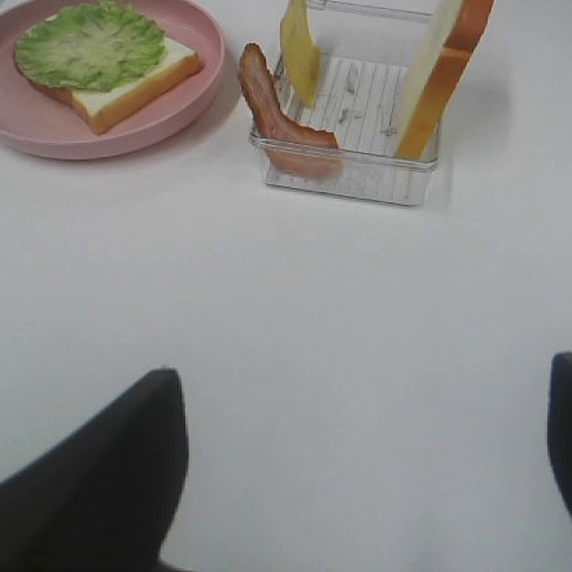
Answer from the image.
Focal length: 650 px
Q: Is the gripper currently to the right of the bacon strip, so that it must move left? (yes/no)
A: yes
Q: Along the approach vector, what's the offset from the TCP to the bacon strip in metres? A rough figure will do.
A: 0.35 meters
